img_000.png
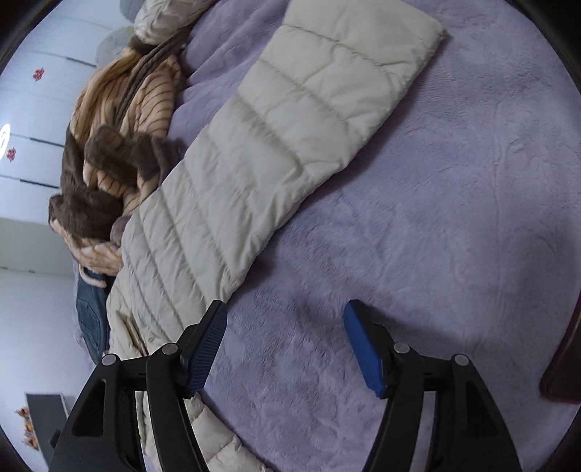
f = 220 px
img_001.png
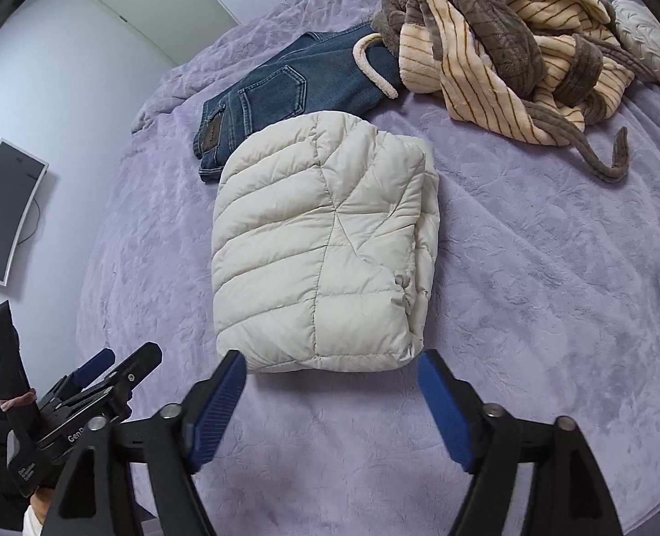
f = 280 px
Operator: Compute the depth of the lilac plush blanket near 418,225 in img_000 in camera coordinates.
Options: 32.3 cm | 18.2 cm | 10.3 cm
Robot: 10.3 cm
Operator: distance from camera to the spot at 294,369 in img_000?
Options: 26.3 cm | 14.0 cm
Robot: 14.0 cm
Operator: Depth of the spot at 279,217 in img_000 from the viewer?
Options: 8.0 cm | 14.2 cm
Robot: 14.2 cm
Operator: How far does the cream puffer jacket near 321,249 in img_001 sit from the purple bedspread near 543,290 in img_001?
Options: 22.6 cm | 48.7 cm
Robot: 22.6 cm
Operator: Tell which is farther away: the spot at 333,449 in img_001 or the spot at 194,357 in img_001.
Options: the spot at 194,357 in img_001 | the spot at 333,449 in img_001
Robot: the spot at 194,357 in img_001
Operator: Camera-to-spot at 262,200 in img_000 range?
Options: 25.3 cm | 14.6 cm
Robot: 14.6 cm
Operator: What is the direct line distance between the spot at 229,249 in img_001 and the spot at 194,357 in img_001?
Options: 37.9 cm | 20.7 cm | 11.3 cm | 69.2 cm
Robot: 20.7 cm
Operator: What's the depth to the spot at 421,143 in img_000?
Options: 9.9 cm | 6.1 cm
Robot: 9.9 cm
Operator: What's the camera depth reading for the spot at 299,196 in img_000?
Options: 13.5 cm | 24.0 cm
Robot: 13.5 cm
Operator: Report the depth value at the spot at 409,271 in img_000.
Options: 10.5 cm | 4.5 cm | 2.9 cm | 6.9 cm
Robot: 10.5 cm
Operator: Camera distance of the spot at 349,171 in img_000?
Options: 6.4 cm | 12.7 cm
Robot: 12.7 cm
